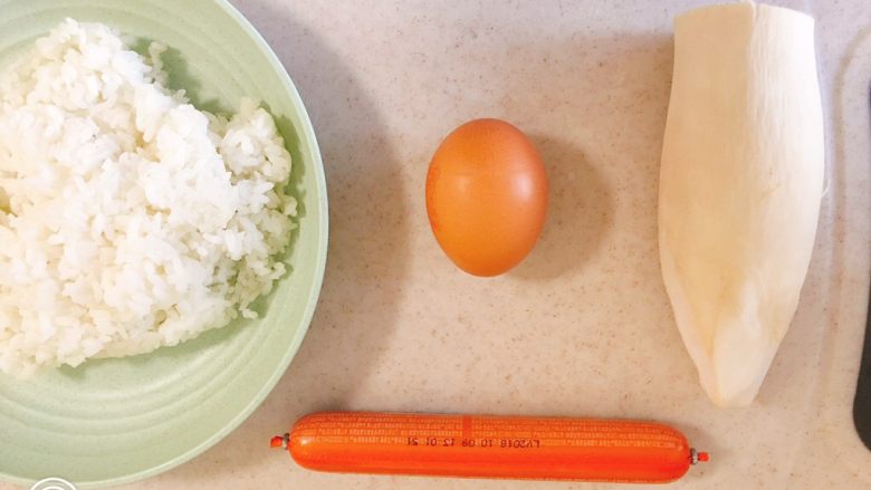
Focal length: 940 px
Please report the distance between the lens and the orange ham sausage. (in cm) Answer in a sentence.
Answer:
Its depth is about 35 centimetres.
What distance separates the orange ham sausage at pixel <490, 445> from the point at <863, 412>, in cm? Answer in a sentence.
Answer:
I get 14 centimetres.
Depth estimate for the point at <565, 32>, please. (in cm) Tell me briefly.
Answer:
Depth: 35 centimetres.
Tell me the distance from the viewpoint to the point at <863, 412>. (in cm) Answer in a sentence.
Answer:
The point at <863, 412> sits about 35 centimetres away.
